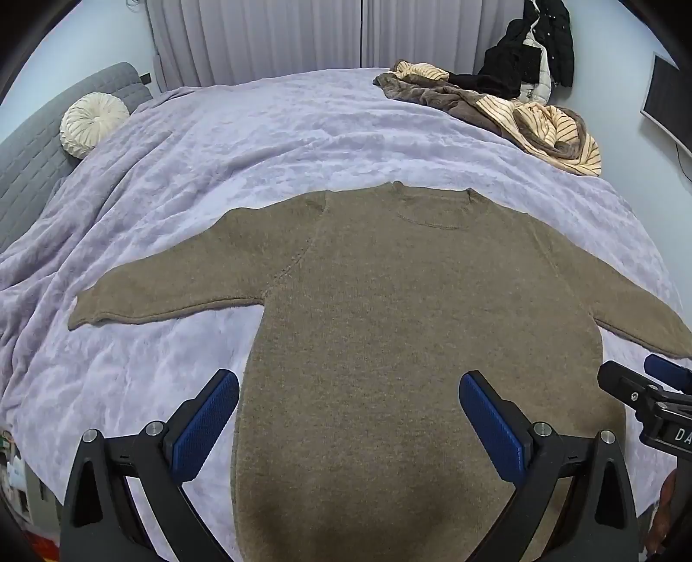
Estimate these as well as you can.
Prompt: Estimate how far from the lens pixel <150, 290> is. Report lengths in centimetres.
Response: 30.1

Prompt: How far is pixel <527, 119> from me, looking through this camera (centimetres)?
Response: 45.9

Prompt: What distance separates pixel <457, 254> from pixel <150, 290> (centimetres)?
Response: 41.8

Prompt: Depth-wise, pixel <430, 119> or pixel <466, 222>: which comes first?
Response: pixel <466, 222>

Prompt: Quick one: depth of pixel <457, 254> (centimetres)?
Response: 31.4

Prompt: Looking at this photo, what's the depth of pixel <427, 184> (centimetres)?
Response: 39.4

Prompt: the depth at pixel <444, 445> (centimetres)?
Response: 18.6

Prompt: Please compute the straight-line distance between pixel <427, 184> and pixel <466, 222>. Report lengths in centimetres.
Response: 9.9

